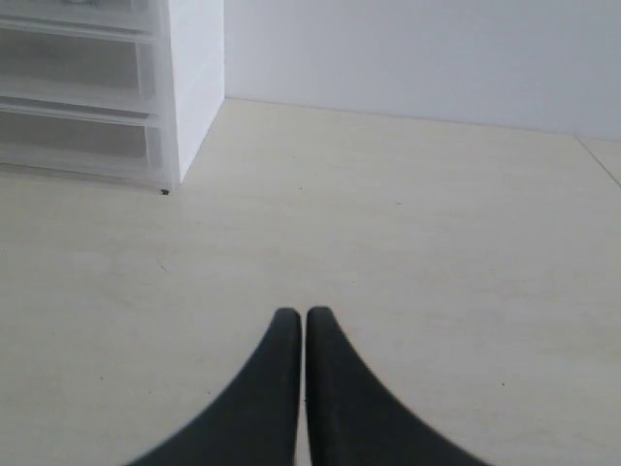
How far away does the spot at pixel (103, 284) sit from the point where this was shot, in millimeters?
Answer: Its depth is about 358 millimeters.
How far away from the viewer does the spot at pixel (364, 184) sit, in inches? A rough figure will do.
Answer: 20 inches from the camera.
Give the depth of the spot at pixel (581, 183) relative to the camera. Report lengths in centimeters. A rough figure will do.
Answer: Roughly 57 centimeters.
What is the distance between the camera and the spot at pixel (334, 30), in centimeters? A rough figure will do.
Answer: Estimated at 63 centimeters.
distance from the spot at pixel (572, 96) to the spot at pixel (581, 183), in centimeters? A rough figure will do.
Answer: That's roughly 16 centimeters.
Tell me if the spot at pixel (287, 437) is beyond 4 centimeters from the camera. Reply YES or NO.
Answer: YES.
